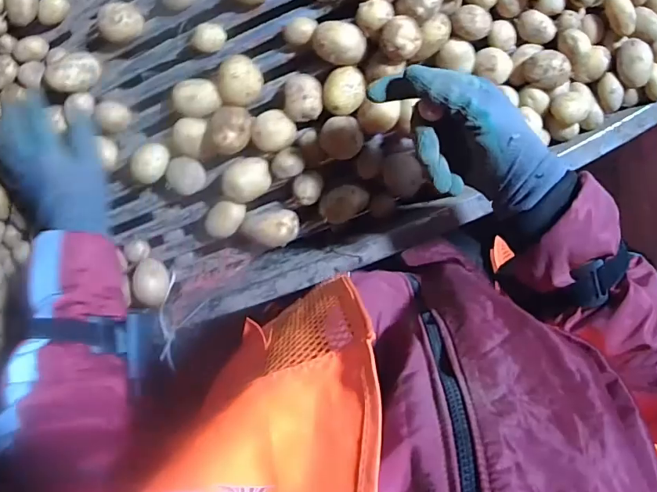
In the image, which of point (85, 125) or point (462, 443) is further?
point (85, 125)

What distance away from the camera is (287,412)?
23.9 centimetres

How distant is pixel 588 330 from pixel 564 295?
0.043 m

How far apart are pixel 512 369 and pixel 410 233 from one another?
0.282 m

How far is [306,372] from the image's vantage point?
0.273 meters

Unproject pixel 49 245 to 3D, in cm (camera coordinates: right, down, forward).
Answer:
(-25.0, 0.7, 38.6)

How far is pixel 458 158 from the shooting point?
37.9cm

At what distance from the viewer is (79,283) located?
375 mm

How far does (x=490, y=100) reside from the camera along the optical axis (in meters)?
0.342

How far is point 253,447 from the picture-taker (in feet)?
0.713

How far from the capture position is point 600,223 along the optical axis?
326 millimetres

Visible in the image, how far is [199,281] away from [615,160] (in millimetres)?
584

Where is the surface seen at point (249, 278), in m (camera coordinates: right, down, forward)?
(-0.086, 0.036, 0.525)

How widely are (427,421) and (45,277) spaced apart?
33.9cm

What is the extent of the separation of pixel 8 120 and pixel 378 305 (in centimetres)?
43.5

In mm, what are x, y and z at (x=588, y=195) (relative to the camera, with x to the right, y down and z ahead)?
(204, -28, 333)

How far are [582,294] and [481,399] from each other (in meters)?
0.193

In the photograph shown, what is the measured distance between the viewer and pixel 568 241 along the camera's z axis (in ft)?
1.083

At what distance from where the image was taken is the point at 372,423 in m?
0.211

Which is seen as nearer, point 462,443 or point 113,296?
point 462,443
